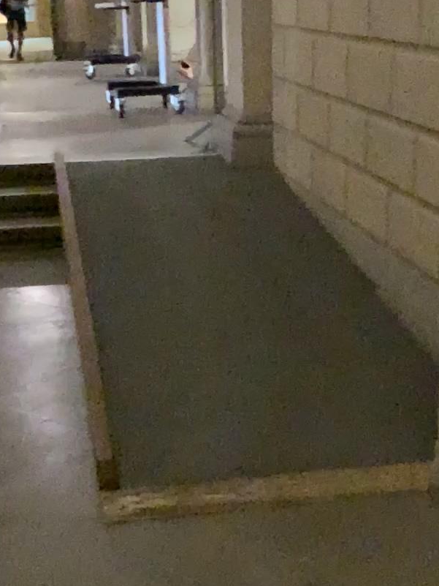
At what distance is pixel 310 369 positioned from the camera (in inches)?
167

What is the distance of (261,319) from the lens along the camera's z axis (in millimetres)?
4696

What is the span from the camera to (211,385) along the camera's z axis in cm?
410

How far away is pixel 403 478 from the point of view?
341 centimetres

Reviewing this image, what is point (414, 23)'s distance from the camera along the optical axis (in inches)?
173

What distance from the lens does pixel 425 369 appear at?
424 cm
